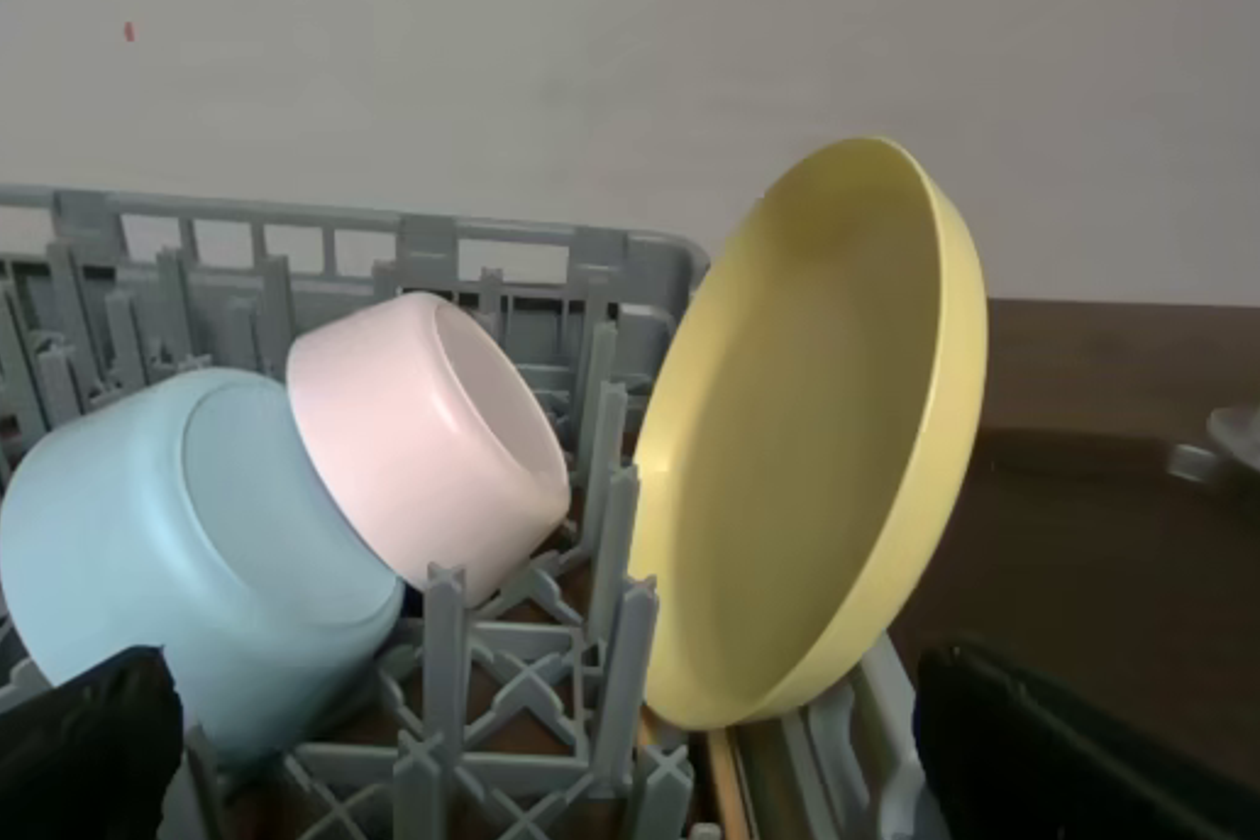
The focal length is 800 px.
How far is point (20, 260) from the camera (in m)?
0.451
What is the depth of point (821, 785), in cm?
20.9
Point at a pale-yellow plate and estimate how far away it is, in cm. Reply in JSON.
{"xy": [814, 406], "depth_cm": 26.3}
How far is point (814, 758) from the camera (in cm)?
21.3
